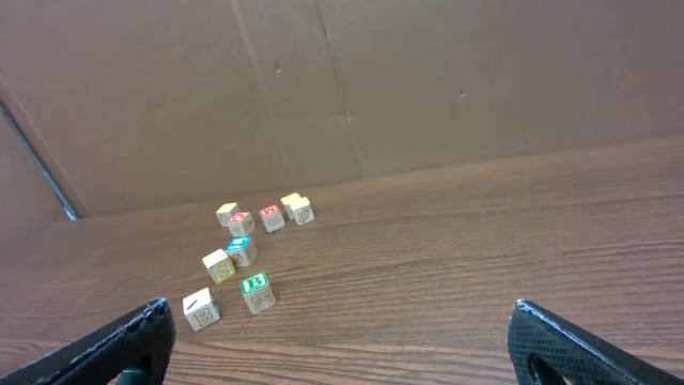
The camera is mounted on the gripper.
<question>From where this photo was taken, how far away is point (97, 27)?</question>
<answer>66.3 cm</answer>
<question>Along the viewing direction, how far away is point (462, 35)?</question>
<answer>50.9 cm</answer>
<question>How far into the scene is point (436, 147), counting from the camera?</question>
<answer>59.4 cm</answer>
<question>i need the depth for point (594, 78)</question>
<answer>49.1 cm</answer>
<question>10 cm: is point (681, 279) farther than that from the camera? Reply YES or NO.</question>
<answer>YES</answer>
